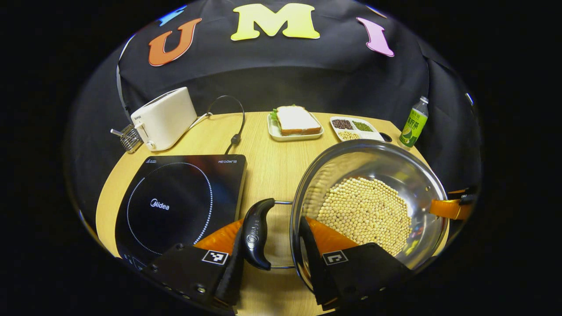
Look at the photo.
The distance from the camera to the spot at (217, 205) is 164mm.
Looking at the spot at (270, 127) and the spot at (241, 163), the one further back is the spot at (270, 127).
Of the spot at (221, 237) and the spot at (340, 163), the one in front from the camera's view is the spot at (221, 237).
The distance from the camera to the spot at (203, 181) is 190mm.
